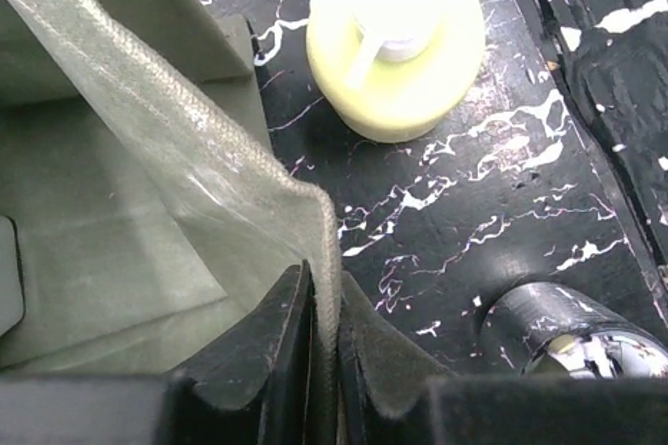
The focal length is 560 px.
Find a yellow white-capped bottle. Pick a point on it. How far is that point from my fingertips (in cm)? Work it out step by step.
Where the fingertips would meet: pixel (320, 285), depth ≈ 14.9 cm
Yellow white-capped bottle: pixel (396, 17), depth ≈ 18.2 cm
Forward = object depth − fingertip depth = 18.2 − 14.9 = 3.3 cm
Right of the fingertips ≈ 2.5 cm
Down from the fingertips ≈ -8.3 cm
Distance = √(forward² + right² + down²) = √(3.3² + 2.5² + (-8.3)²) = 9.3 cm
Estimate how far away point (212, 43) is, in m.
0.30
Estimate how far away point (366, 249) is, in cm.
35.3
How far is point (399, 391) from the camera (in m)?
0.07
